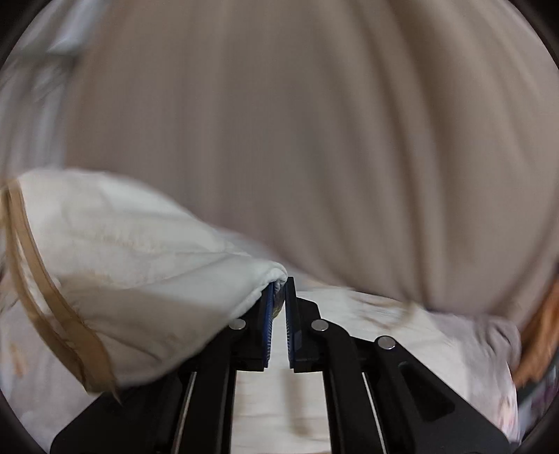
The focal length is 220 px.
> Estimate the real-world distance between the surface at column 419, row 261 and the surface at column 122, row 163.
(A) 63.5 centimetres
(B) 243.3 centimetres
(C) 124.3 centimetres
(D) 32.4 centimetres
A
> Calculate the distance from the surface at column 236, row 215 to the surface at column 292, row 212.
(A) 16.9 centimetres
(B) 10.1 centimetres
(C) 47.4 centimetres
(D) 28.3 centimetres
B
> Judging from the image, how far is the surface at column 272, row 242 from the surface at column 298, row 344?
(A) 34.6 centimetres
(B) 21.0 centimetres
A
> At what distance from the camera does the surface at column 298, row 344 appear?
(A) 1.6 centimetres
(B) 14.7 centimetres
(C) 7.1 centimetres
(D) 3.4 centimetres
C
